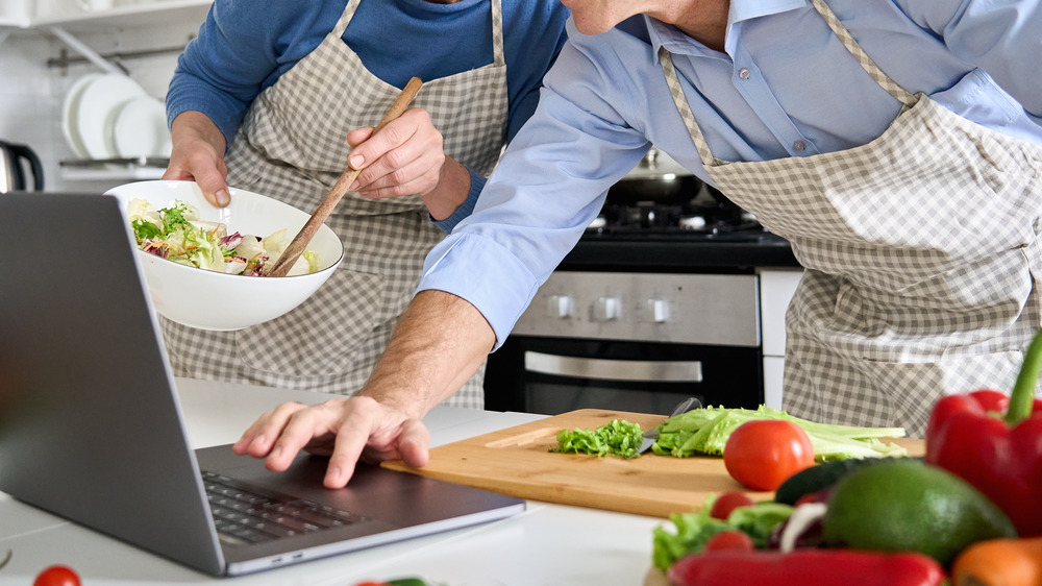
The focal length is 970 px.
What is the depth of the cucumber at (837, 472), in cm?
54.7
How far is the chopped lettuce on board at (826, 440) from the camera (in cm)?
86.7
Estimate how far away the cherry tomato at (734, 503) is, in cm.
55.5
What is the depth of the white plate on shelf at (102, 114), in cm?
308.8
